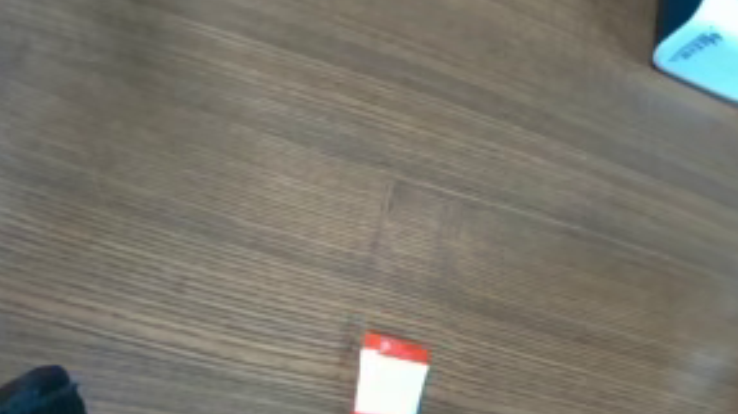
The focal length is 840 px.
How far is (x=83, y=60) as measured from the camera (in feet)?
1.182

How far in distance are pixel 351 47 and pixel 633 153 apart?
17.0cm

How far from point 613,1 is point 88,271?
12.35 inches

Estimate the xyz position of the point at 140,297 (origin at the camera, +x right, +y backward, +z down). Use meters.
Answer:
(-0.087, -0.351, 0.034)

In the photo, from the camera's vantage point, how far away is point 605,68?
458 millimetres

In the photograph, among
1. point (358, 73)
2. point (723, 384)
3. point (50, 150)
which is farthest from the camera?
point (723, 384)

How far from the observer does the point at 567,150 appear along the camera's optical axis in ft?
1.433

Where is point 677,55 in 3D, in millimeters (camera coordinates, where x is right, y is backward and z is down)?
(177, -453, -86)

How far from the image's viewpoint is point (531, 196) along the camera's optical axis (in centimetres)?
42.3

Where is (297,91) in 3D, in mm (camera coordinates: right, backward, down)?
(-32, -391, -54)

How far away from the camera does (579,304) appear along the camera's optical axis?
420 mm

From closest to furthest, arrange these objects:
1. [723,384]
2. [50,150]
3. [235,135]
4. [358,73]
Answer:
1. [50,150]
2. [235,135]
3. [358,73]
4. [723,384]

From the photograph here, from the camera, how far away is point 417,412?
381 mm

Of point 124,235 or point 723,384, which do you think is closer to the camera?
point 124,235

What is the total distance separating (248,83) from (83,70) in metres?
0.066

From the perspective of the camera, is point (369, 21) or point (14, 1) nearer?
point (14, 1)

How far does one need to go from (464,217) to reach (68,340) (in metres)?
0.177

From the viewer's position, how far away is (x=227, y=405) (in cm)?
35.5

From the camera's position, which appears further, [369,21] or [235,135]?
[369,21]

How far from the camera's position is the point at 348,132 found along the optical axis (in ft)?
1.297

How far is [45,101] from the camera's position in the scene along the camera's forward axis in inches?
13.88

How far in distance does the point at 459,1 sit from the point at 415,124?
0.076 m

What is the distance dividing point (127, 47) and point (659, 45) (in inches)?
11.22
